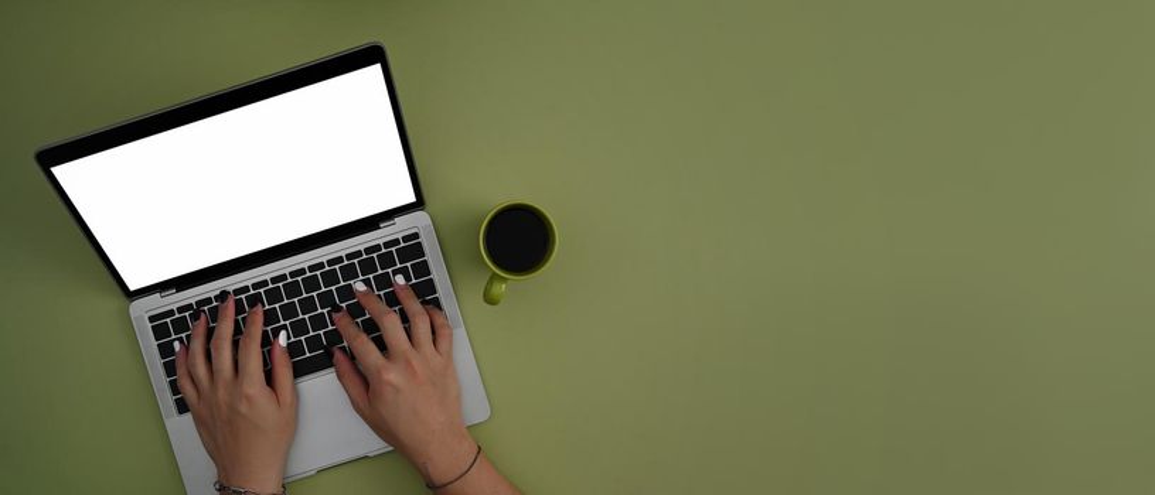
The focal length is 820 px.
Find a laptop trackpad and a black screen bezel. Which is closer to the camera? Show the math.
Laptop trackpad: at (327, 429), depth ~ 79.9 cm
Black screen bezel: at (220, 108), depth ~ 67.8 cm
Comparison: 67.8 < 79.9
Closer to the camera: black screen bezel
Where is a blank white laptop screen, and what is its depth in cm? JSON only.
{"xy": [242, 178], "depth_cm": 73.3}
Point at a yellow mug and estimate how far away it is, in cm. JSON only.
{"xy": [515, 245], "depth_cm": 77.5}
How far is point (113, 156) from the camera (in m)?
0.69
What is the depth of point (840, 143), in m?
0.85
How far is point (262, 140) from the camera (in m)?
0.71
